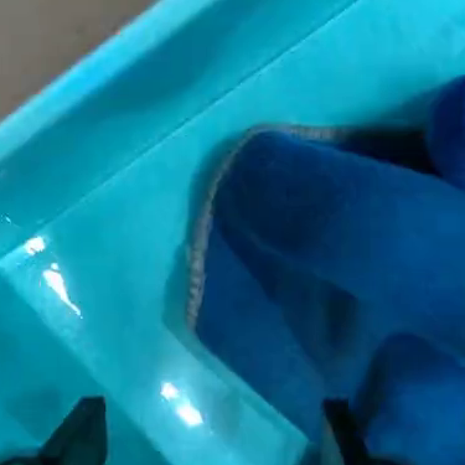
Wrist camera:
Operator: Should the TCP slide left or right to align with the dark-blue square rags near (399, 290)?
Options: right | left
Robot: right
